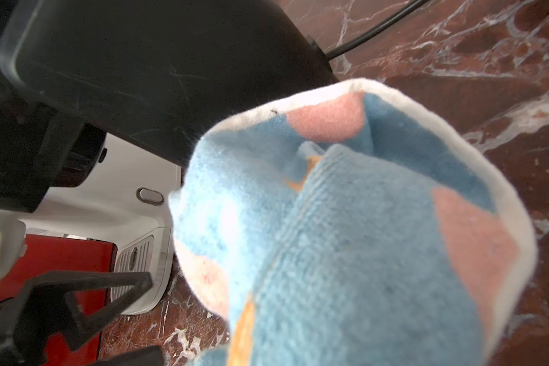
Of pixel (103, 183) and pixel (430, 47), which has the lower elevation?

pixel (430, 47)

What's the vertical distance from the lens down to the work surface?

17.9 cm

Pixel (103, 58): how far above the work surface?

16.5 cm

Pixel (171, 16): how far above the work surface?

15.3 cm

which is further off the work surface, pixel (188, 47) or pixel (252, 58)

pixel (188, 47)

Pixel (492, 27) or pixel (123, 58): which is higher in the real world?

pixel (123, 58)

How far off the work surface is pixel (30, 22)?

18.7 cm

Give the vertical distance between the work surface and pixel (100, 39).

16.8 cm

